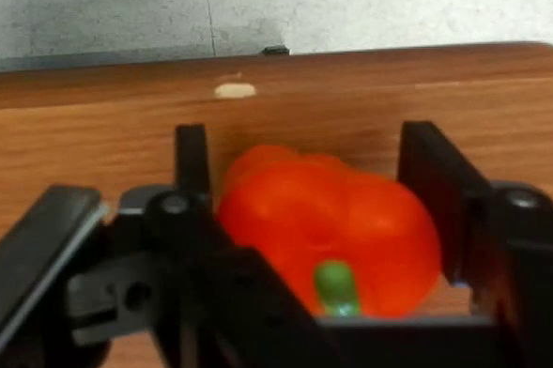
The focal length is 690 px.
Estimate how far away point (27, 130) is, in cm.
19.6
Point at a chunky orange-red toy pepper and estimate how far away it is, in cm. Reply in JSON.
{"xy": [337, 225], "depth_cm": 14.5}
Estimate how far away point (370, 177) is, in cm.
15.5
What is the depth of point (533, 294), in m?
0.09
